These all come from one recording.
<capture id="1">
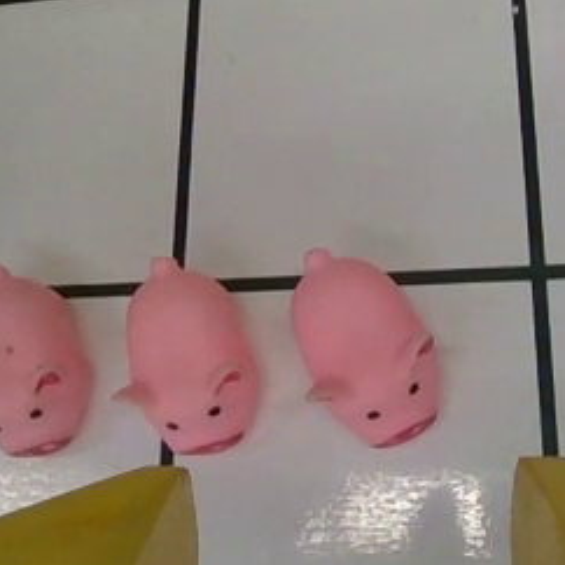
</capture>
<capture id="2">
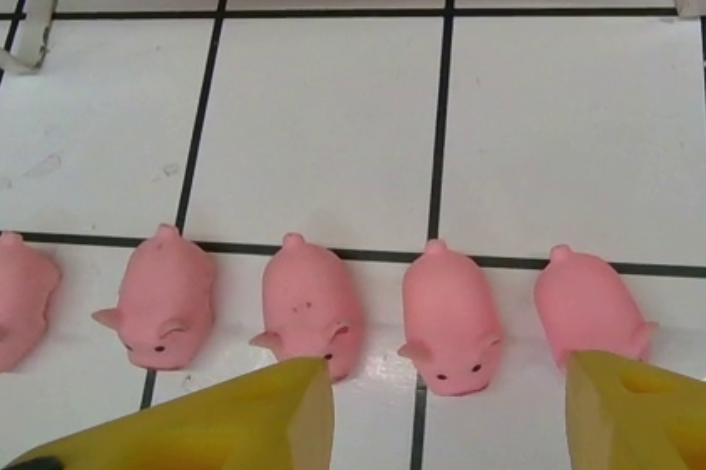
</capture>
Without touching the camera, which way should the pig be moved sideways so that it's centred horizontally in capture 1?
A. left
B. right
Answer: B.
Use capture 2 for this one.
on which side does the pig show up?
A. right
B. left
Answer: B.
